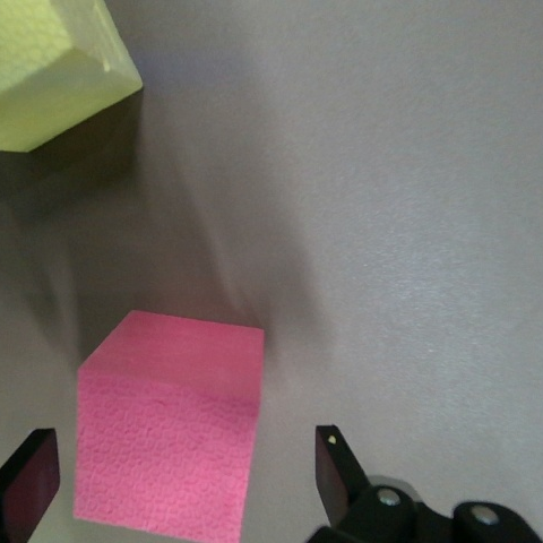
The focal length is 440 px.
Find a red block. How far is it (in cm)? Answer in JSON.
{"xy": [170, 424], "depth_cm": 13.9}
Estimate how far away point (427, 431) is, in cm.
19.0
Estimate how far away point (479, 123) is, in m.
0.160
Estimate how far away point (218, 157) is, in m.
0.175
